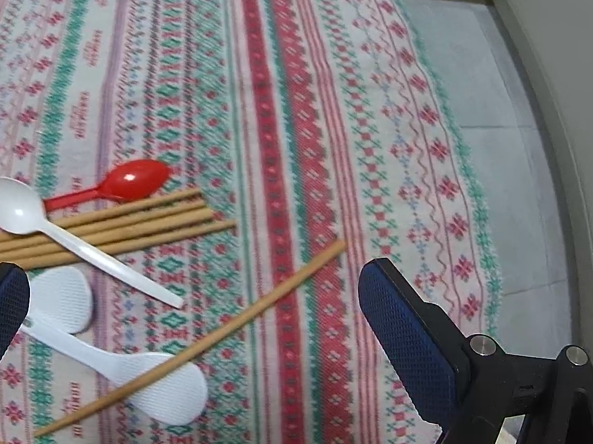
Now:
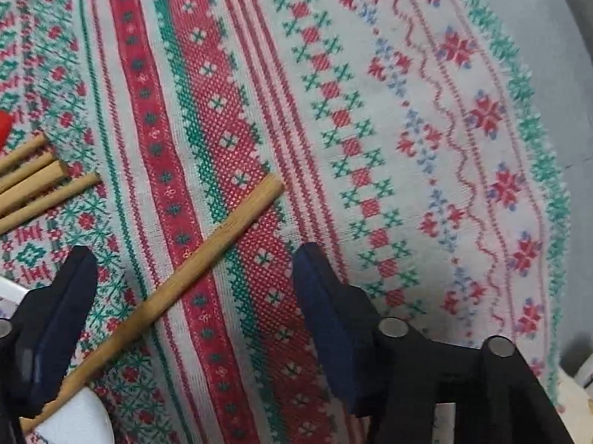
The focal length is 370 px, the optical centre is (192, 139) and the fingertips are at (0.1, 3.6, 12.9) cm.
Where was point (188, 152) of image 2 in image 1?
[294, 219]
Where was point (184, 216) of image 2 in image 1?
[285, 256]
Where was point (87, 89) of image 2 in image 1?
[234, 166]
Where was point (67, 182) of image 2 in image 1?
[209, 222]
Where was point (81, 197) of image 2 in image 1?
[218, 233]
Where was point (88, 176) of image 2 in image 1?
[227, 221]
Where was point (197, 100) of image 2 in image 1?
[304, 190]
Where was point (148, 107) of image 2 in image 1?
[274, 188]
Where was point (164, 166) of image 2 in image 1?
[279, 224]
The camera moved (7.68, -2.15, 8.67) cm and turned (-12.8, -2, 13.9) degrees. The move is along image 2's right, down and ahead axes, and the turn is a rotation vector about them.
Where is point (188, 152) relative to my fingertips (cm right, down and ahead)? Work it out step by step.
In image 1: (294, 219)
Lens distortion: small
Corrected for the turn = (294, 219) rotated by (12.8, 2, -13.9) degrees = (313, 108)
Parallax in x = 313 - 188 = 125 px
Pixels from centre = 313 - 192 = 121 px
Depth = (focal length * move right - pixels from centre * move ahead) / parallax = (370 * 7.68 - 121 * 8.67) / 125 = (2841.6 - 1049.07) / 125 = 1792.53 / 125 = 14.3 cm
Right of the camera = (x - centre x) * depth / focal length = (188 - 192) * 14.3 / 370 = -0.2 cm
Down from the camera = (y - centre y) * depth / focal length = (152 - 139) * 14.3 / 370 = 0.5 cm
Offset = (right, down, depth) - fingertips = (-0.2, 0.5, 14.3) - (0.1, 3.6, 12.9) = (-0.3, -3.1, 1.4) cm
Would the fingertips close on that exact spot? no
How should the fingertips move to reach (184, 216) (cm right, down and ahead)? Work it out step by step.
In image 1: (285, 256)
Lens distortion: too large to triangulate
Depth by eye ~ 13.1 cm
Right of the camera = (x - centre x) * depth / focal length = (184 - 192) * 13.1 / 370 = -0.3 cm
Down from the camera = (y - centre y) * depth / focal length = (216 - 139) * 13.1 / 370 = 2.7 cm
Offset = (right, down, depth) - fingertips = (-0.3, 2.7, 13.1) - (0.1, 3.6, 12.9) = (-0.4, -0.9, 0.2) cm
Would the fingertips close on that exact spot? yes
